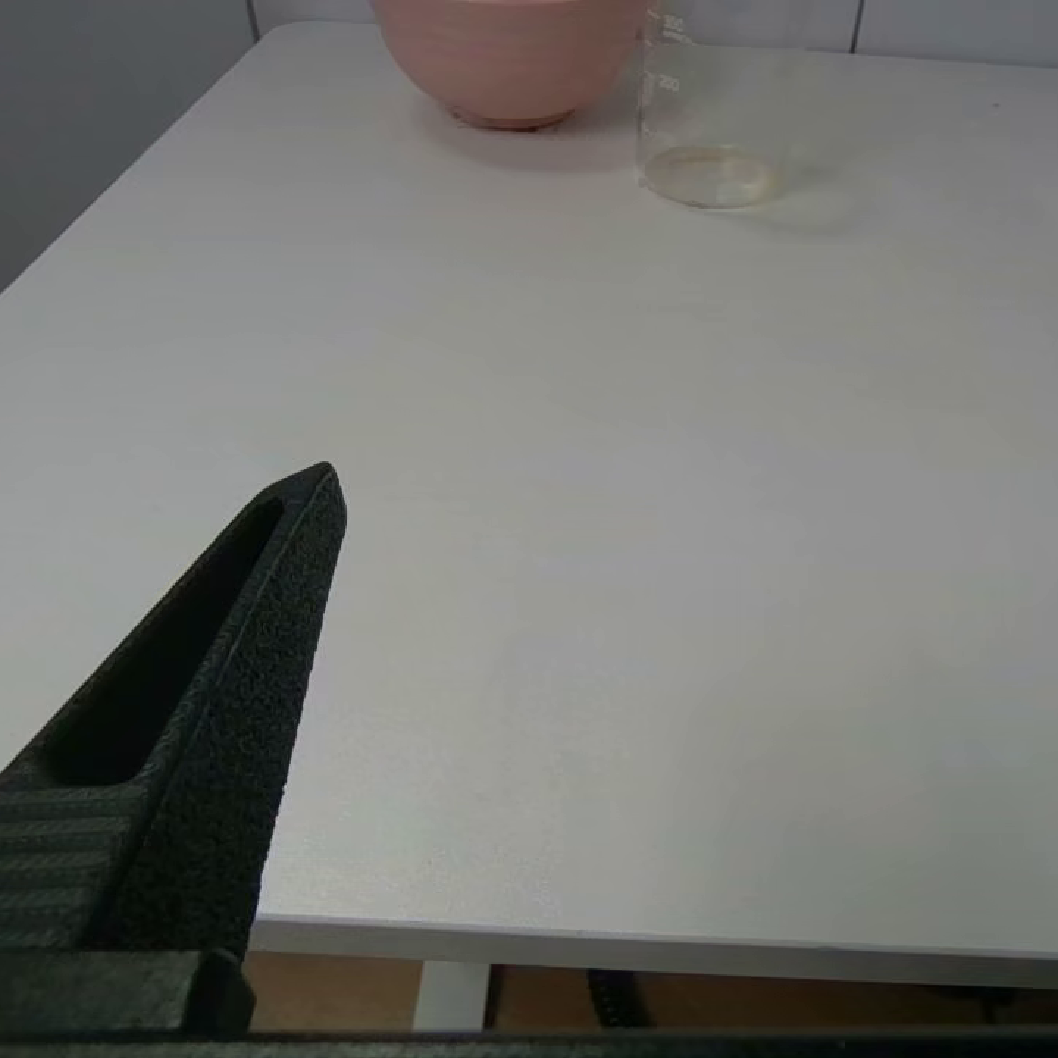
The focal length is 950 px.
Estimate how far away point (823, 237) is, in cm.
43.7
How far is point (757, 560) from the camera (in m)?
0.29
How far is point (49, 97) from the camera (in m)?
0.67
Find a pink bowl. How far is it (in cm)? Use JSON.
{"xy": [516, 60], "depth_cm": 45.9}
